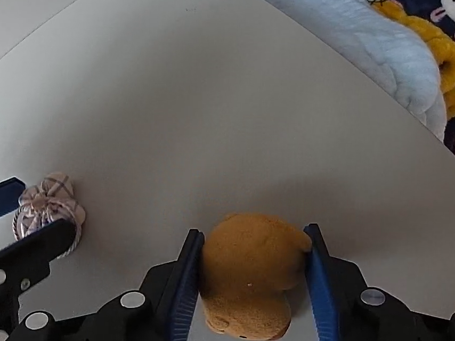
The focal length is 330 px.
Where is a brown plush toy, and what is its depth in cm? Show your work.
Pixel: (251, 252)
Endpoints: (201, 262), (292, 287)
Size in pixels = √((292 − 201)² + (287 − 262)²) = 94 px
Real size ≈ 3.0 cm
Depth = focal length × real size / size in pixels = 330 × 3.0 / 94 = 10.5 cm
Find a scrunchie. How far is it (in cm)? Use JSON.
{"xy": [47, 202], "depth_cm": 13.5}
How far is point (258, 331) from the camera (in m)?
0.096
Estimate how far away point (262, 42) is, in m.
0.176
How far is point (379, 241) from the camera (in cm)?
12.2
